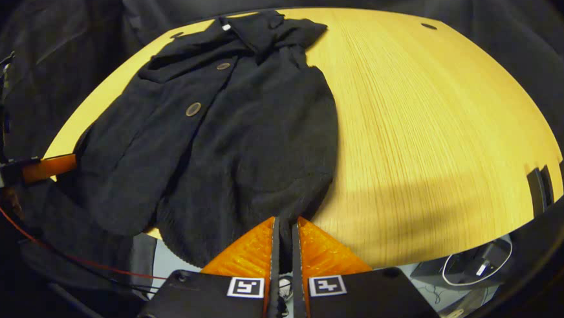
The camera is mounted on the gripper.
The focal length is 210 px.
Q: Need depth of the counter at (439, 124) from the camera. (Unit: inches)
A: about 7.4 inches
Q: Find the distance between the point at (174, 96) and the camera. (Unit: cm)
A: about 24.7 centimeters
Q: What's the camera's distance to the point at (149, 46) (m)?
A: about 0.525 meters
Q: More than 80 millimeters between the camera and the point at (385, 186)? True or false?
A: true
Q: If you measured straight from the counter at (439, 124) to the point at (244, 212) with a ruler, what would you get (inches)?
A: about 8.8 inches
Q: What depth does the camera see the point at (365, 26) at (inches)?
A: about 15.2 inches
